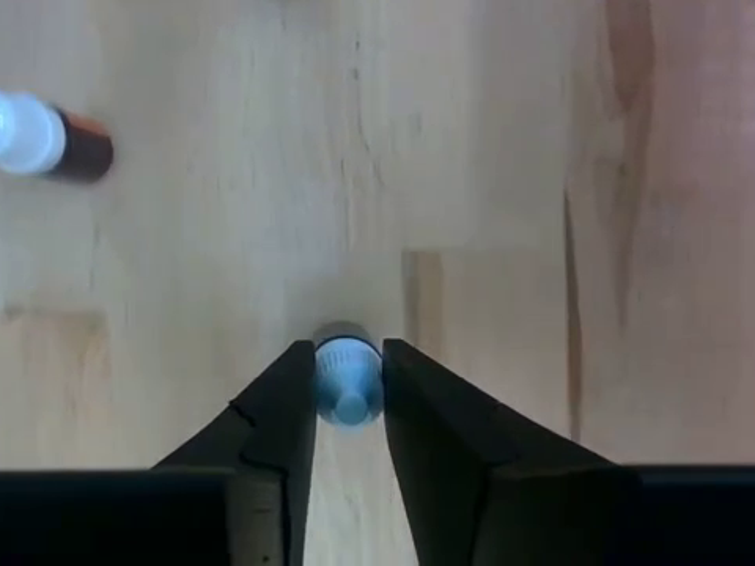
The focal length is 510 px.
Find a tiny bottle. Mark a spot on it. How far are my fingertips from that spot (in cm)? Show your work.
Where the fingertips would meet: at (361, 369), depth: about 10.9 cm
Tiny bottle: at (21, 134), depth: about 11.5 cm
Forward = object depth - fingertip depth = 11.5 - 10.9 = 0.6 cm
Right of the fingertips: about -7.6 cm
Down from the fingertips: about -5.2 cm
Straight-line distance = sqrt(forward^2 + right^2 + down^2) = sqrt(0.6^2 + (-7.6)^2 + (-5.2)^2) = 9.2 cm
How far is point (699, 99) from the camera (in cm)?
13.1
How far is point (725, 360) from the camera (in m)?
0.134
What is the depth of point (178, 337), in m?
0.151
